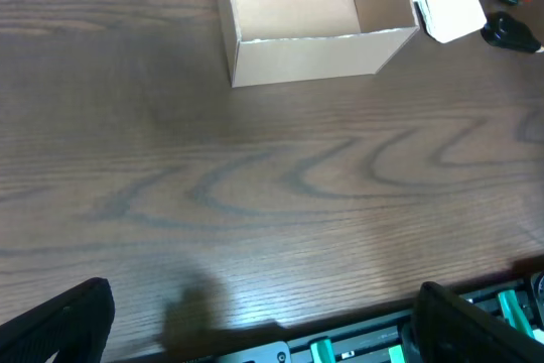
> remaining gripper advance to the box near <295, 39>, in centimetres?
Something like 26.6 cm.
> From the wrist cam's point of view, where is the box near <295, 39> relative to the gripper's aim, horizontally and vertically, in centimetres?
3.2 cm right and 5.7 cm up, then it's aligned.
